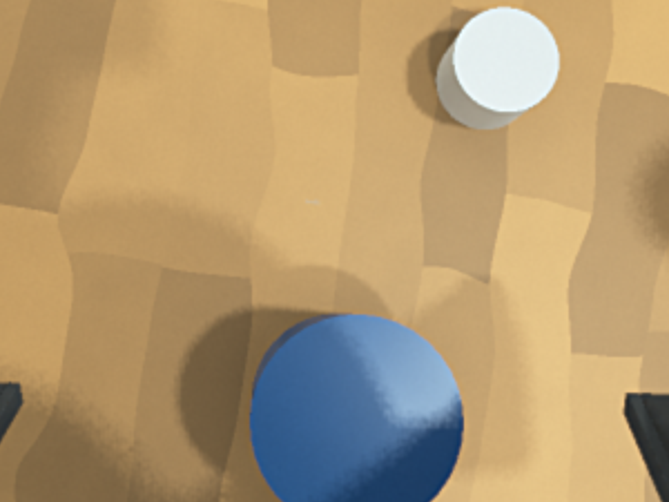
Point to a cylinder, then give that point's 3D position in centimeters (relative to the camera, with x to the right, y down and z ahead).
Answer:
[355,422], at (0.4, 3.2, 18.7)

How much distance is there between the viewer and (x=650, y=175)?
0.800 feet

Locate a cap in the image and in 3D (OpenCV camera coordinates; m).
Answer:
(498, 68), at (0.037, -0.041, 0.219)

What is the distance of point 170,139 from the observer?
0.235 metres

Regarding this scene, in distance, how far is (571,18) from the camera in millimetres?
245

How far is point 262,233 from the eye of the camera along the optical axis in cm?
23.5

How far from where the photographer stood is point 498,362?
0.238m

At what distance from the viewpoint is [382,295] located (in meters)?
0.237
